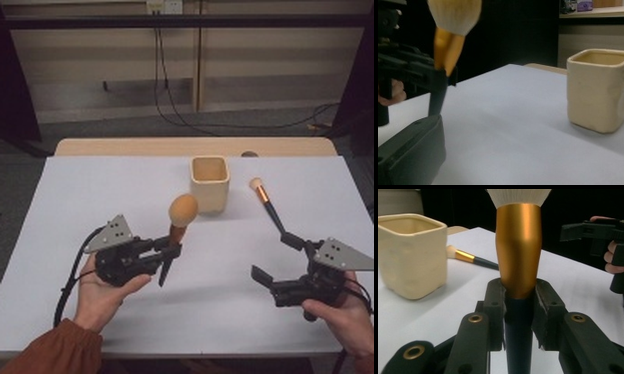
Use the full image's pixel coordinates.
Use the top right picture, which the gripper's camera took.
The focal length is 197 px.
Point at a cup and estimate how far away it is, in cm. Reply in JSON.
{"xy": [601, 88], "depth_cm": 26.1}
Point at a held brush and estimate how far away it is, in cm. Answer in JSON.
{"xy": [449, 32], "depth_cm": 18.4}
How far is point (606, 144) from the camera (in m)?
0.28
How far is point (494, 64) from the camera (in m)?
1.17
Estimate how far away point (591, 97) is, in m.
0.28
